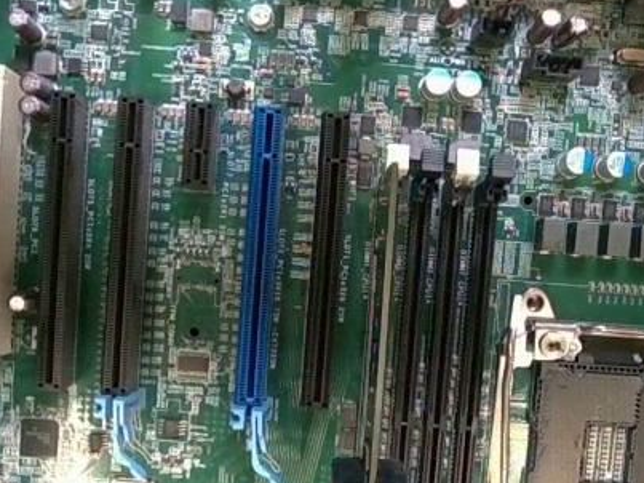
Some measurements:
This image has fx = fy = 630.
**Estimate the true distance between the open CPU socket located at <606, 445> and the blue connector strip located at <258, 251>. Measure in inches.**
5.0 inches

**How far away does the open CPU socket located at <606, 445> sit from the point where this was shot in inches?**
7.8 inches

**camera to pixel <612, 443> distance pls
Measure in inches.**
7.8 inches

